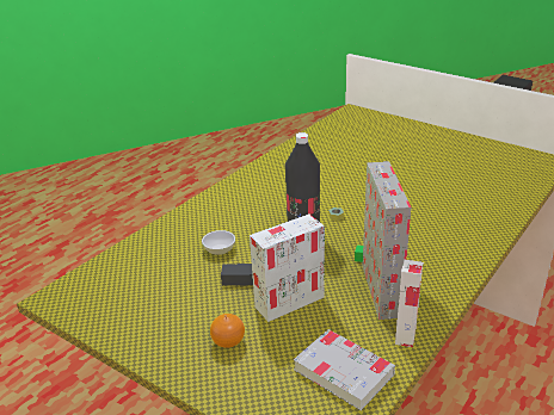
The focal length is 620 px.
- depth of the book at pixel 344,369: 1.2 m
- depth reading for the bottle at pixel 302,181: 1.5 m
- estimated depth of the box at pixel 288,266: 1.4 m
- distance camera to the spot at pixel 268,265: 1.3 m
- the box at pixel 288,266 ↔ the bottle at pixel 302,181 distance: 0.3 m
- more distant of the spot at pixel 424,243 / the spot at pixel 396,235: the spot at pixel 424,243
